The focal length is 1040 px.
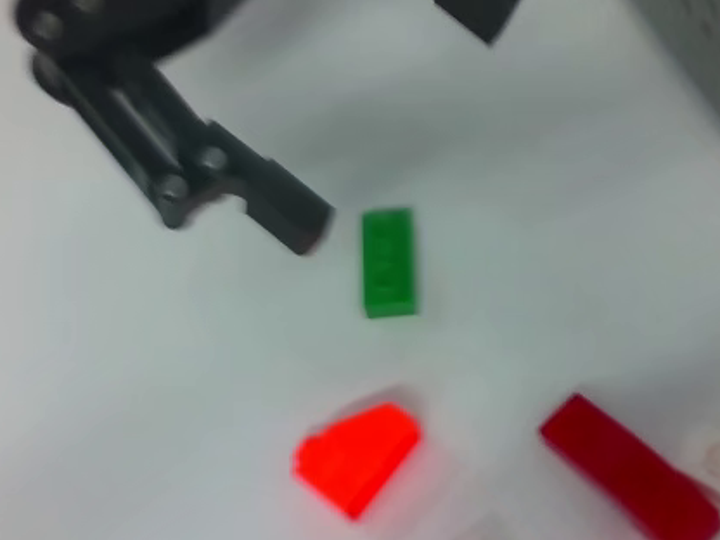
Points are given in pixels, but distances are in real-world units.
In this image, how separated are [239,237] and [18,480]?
0.099 meters

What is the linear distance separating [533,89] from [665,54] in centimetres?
4.1

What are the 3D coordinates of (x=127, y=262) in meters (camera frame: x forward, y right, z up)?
(0.337, -0.075, 0.002)

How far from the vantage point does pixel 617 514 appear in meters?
0.275

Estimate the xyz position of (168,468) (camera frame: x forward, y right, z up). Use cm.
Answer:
(30.4, -5.6, -5.8)

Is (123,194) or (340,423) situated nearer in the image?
(340,423)

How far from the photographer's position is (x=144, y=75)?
0.214 m

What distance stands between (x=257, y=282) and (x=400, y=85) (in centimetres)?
8.2

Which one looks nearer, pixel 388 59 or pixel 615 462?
pixel 615 462

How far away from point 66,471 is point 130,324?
0.049 metres

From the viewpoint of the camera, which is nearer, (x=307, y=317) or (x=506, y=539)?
(x=506, y=539)

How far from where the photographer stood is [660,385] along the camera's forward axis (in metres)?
0.288

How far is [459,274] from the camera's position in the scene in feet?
1.029

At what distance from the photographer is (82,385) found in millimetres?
321

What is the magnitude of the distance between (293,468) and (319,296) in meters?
0.054

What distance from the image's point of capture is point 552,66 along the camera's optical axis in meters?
0.339

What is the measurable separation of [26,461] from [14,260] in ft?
0.229

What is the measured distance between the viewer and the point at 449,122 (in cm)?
33.7

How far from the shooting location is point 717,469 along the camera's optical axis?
0.871 ft

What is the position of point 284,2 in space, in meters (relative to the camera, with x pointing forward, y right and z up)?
(0.370, -0.026, 0.093)

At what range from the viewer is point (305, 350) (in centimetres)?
31.2
